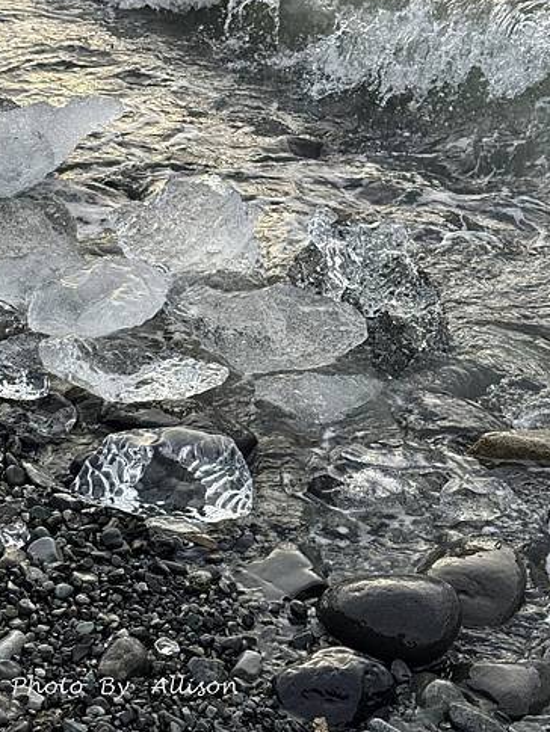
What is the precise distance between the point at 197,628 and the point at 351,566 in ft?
1.67

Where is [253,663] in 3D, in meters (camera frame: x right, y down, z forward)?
(-0.05, 0.70, 2.81)

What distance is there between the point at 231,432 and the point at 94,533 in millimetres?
696

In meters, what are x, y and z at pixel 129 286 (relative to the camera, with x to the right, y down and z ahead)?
(-0.53, -0.29, 4.31)

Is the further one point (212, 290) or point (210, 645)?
point (212, 290)

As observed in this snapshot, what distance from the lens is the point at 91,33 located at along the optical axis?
25.7 feet

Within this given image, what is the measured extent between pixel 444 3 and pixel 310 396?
174 inches

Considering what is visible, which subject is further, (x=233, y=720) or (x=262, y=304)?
(x=262, y=304)

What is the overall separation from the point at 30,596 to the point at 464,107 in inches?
190

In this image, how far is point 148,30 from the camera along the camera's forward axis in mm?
8133

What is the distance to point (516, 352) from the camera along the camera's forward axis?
4305 millimetres

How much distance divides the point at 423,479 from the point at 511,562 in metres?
0.52

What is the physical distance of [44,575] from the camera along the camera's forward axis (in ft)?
9.76

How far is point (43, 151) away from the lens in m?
5.44

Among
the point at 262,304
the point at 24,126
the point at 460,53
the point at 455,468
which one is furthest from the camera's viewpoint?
the point at 460,53

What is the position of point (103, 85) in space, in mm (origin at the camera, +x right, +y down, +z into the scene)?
(-990, -1622, 6856)

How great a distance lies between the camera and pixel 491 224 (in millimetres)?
5445

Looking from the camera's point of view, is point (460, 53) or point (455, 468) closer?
point (455, 468)

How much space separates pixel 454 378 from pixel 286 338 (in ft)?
1.95

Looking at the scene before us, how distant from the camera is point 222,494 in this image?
11.1 ft

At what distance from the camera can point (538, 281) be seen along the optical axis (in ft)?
16.0

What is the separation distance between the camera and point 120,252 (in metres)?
4.90

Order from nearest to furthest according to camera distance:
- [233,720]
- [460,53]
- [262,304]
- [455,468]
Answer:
1. [233,720]
2. [455,468]
3. [262,304]
4. [460,53]
